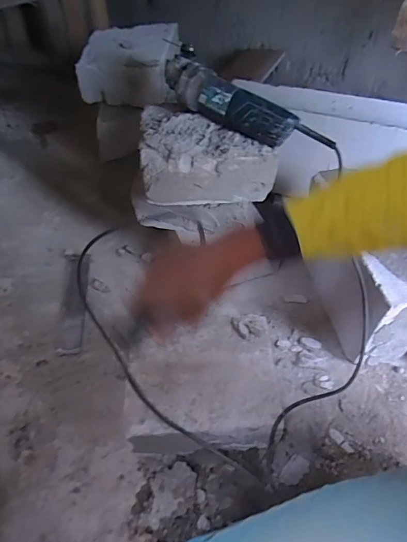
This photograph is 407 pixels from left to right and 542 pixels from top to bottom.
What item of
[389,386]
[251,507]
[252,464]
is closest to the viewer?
[251,507]

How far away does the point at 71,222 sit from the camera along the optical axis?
3.298ft

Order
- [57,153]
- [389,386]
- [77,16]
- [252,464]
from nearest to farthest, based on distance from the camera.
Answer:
[252,464] → [389,386] → [57,153] → [77,16]

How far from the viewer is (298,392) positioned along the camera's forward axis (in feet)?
2.338

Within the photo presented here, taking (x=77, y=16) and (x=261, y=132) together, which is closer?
(x=261, y=132)

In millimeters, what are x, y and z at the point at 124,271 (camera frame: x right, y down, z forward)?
(-180, 1, 895)

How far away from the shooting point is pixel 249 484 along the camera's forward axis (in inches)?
22.63

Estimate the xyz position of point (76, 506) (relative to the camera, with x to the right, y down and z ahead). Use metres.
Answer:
(-0.190, 0.354, 0.589)

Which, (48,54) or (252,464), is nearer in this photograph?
(252,464)

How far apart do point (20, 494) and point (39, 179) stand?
0.846 metres

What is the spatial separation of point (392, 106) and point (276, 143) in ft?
1.676

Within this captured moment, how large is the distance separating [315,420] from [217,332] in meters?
0.226

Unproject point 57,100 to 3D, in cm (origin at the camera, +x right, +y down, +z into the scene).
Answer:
(-53.5, -62.2, 143.5)

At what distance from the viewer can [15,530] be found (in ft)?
1.845

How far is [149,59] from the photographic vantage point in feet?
3.113

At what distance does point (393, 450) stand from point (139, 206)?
2.098ft

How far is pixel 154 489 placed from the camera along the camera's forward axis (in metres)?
0.583

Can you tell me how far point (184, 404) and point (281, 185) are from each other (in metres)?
0.640

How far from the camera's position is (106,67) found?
92.7 centimetres

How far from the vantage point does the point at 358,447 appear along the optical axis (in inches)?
25.41

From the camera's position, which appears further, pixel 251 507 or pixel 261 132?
pixel 261 132

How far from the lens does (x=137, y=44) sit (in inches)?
38.20

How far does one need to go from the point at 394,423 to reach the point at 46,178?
1073mm
